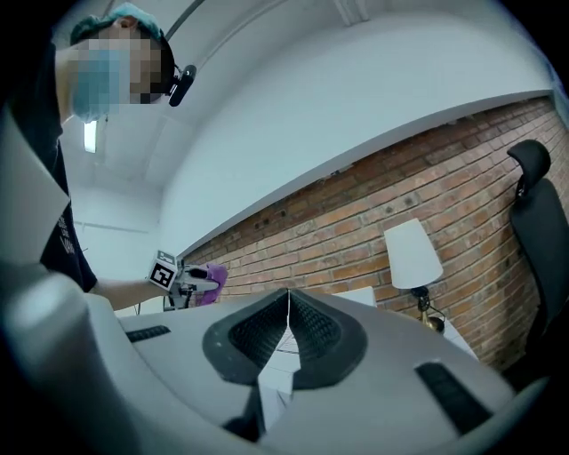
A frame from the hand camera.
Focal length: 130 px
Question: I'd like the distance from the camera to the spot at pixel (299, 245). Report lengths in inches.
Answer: 24.8 inches

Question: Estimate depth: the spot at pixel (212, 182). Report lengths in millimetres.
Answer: 897 millimetres

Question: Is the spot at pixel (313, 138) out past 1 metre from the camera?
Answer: nope

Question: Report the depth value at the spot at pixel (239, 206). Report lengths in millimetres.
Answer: 679 millimetres

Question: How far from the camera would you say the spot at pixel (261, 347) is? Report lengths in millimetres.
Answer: 71 millimetres

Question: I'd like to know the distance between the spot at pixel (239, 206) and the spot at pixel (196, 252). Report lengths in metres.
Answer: 0.927 metres

